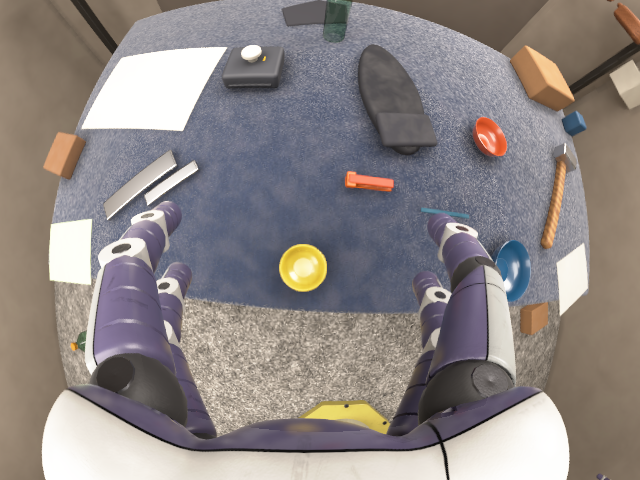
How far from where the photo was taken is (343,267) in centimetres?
45.2

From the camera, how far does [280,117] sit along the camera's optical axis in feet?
1.544

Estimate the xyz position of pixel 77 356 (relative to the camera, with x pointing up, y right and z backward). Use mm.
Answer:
(-825, -1716, -968)

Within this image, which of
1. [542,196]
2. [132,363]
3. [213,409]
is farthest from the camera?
[213,409]

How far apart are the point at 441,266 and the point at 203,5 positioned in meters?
1.092

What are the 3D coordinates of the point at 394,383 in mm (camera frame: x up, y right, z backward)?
(-786, 408, -1138)

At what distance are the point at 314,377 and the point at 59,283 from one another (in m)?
1.872

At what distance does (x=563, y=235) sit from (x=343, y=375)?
1155mm

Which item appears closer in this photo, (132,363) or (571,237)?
(132,363)

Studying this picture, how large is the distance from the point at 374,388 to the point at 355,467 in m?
1.373

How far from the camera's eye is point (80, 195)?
0.415 m

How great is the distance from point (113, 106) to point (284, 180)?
1.887ft

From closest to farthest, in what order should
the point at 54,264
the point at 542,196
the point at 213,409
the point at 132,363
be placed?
the point at 132,363 → the point at 54,264 → the point at 542,196 → the point at 213,409

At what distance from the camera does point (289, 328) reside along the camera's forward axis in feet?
3.698

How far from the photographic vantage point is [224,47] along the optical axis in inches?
18.76

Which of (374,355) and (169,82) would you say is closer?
(169,82)

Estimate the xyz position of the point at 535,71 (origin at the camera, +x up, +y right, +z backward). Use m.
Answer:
(0.604, 0.772, -0.476)

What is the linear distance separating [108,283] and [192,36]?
0.806 metres

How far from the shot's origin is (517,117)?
0.540m

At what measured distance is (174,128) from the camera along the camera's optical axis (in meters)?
0.447

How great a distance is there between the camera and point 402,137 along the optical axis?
43.8 cm

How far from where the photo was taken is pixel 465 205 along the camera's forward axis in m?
0.486

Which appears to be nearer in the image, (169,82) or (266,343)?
(169,82)
